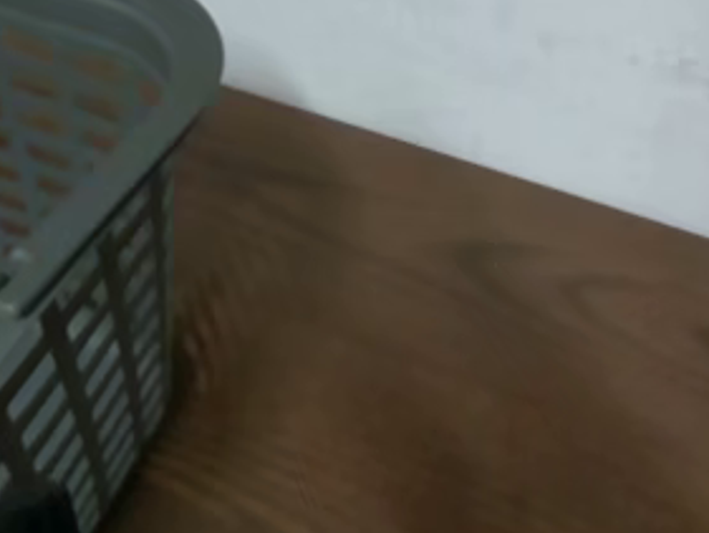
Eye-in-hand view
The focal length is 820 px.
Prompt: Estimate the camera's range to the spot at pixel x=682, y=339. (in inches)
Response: approximately 23.3 in

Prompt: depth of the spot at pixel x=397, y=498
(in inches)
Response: approximately 20.1 in

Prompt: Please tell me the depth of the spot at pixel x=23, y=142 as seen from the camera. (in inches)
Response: approximately 17.2 in

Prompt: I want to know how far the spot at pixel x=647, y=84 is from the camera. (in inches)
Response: approximately 22.7 in

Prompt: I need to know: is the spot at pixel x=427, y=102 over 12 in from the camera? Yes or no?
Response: yes

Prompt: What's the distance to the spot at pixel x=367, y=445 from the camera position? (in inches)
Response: approximately 20.9 in

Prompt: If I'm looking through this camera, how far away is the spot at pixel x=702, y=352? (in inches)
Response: approximately 23.0 in

